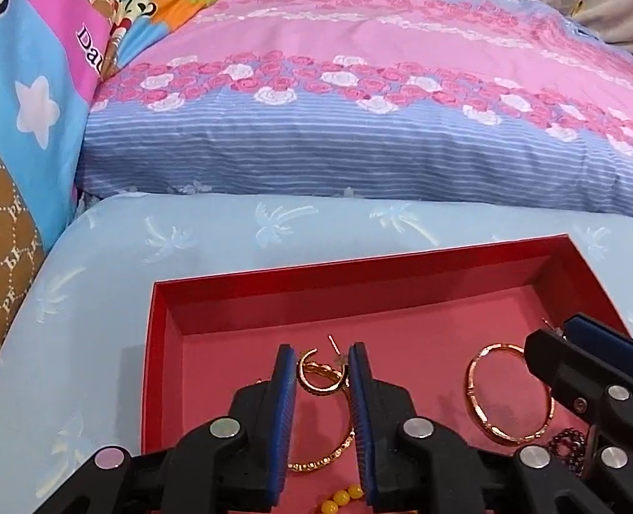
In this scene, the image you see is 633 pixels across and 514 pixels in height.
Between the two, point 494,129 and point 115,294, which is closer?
point 115,294

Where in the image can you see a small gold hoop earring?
(317,377)

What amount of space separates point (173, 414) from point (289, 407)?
97mm

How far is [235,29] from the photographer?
471 millimetres

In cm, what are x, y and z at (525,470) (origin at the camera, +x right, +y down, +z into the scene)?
(4.2, 4.4, 6.1)

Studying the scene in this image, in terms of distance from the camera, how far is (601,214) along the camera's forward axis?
11.49 inches

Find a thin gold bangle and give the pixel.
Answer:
[320, 458]

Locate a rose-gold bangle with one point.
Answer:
(507, 393)

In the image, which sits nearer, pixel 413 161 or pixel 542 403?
pixel 542 403

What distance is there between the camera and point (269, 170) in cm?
32.5

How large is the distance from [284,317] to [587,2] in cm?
121.9

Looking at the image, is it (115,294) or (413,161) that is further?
(413,161)

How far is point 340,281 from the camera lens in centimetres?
19.4

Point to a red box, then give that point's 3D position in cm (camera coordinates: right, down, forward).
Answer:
(364, 268), at (2.4, 0.6, 19.0)

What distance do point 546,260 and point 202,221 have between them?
0.241m

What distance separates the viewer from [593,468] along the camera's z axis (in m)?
0.061

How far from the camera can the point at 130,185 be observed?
33.6cm

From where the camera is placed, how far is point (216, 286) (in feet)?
0.597

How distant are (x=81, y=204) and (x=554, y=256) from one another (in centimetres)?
42.0

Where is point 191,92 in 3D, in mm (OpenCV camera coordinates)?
(-121, -158, 333)

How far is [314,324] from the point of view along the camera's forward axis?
0.215 metres
